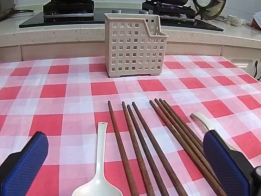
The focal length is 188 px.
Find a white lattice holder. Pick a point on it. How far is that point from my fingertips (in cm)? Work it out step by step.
Where the fingertips would meet: pixel (125, 129), depth ≈ 13.1 cm
White lattice holder: pixel (134, 46), depth ≈ 43.9 cm
Ahead = object depth - fingertip depth = 43.9 - 13.1 = 30.8 cm
Right of the fingertips ≈ 1.9 cm
Down from the fingertips ≈ -11.6 cm
Distance = sqrt(ahead^2 + right^2 + down^2) = sqrt(30.8^2 + 1.9^2 + (-11.6)^2) = 33.0 cm
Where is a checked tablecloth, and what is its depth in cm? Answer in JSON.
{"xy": [29, 93], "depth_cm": 37.4}
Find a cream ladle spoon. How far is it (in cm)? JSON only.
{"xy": [97, 184], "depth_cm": 19.8}
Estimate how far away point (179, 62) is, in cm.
58.5
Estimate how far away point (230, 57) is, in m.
0.708
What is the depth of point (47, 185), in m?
0.192
